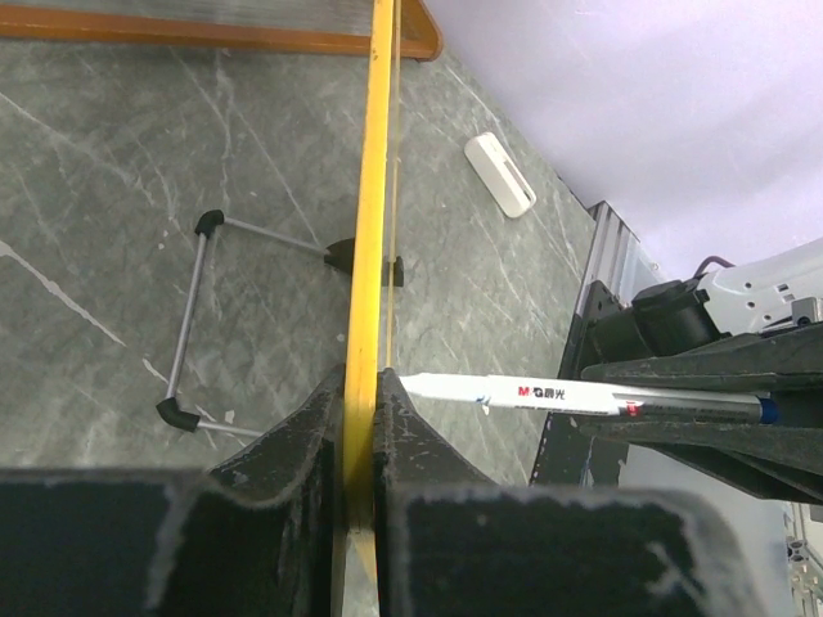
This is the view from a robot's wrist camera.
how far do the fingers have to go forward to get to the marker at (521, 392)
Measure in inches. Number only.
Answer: 0.3
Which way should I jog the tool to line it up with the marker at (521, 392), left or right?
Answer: right
